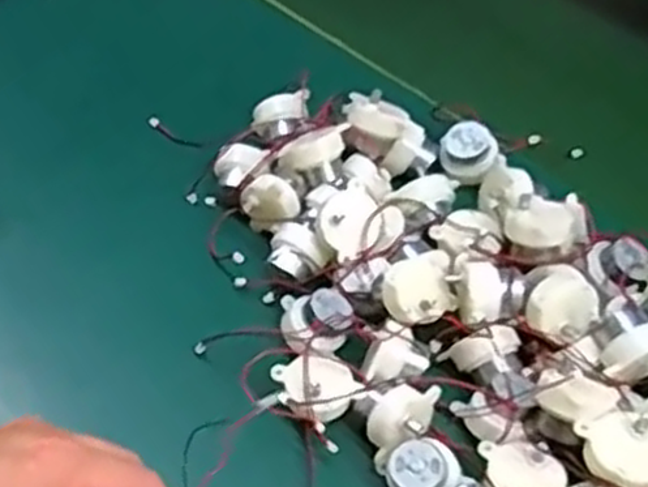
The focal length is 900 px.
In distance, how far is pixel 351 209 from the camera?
47.5 centimetres

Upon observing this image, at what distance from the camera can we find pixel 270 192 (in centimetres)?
49.6

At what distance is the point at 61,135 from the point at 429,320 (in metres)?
0.274

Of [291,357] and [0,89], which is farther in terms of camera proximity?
[0,89]

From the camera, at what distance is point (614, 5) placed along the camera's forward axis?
0.723 metres

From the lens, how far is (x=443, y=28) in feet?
2.270

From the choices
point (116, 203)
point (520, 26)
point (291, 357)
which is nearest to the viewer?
point (291, 357)

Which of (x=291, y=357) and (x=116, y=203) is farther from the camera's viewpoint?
(x=116, y=203)

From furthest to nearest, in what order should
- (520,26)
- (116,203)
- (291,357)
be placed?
(520,26), (116,203), (291,357)

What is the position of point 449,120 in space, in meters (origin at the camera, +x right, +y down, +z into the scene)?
(0.069, -0.070, 0.564)

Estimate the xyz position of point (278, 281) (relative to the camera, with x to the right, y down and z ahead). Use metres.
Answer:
(-0.026, 0.021, 0.492)

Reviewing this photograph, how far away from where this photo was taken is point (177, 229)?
20.73 inches

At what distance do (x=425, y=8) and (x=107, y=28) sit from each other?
0.232 metres

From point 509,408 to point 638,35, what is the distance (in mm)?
379

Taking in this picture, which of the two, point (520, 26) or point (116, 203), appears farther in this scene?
point (520, 26)

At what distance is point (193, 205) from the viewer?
0.533 m

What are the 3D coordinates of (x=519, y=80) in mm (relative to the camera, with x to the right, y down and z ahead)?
(126, -108, 667)

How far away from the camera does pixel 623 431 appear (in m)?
0.407

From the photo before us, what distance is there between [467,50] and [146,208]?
0.267m

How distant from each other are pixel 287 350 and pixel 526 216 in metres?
0.140

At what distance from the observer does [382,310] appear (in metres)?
0.471

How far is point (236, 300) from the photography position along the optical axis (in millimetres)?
491

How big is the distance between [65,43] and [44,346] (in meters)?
0.256
